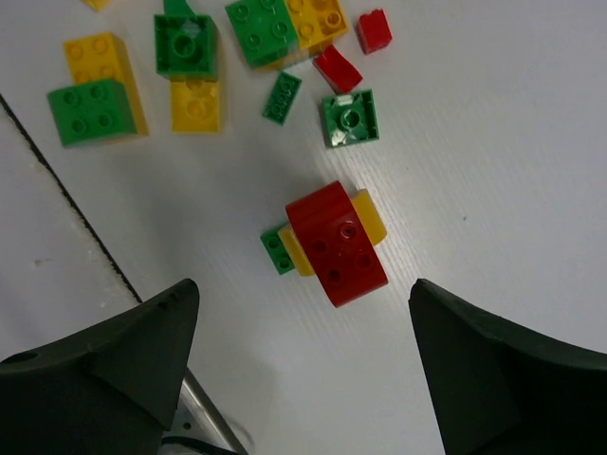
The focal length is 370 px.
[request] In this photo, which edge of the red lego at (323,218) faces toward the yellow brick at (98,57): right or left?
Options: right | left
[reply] left
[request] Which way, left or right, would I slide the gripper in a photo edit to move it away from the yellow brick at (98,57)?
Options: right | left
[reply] right
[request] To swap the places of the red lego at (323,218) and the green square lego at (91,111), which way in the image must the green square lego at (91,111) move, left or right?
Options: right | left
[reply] right
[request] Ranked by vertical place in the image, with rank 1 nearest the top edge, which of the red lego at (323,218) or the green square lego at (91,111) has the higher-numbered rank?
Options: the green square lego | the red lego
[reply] the red lego
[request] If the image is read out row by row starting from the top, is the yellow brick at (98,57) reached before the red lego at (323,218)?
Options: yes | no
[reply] yes
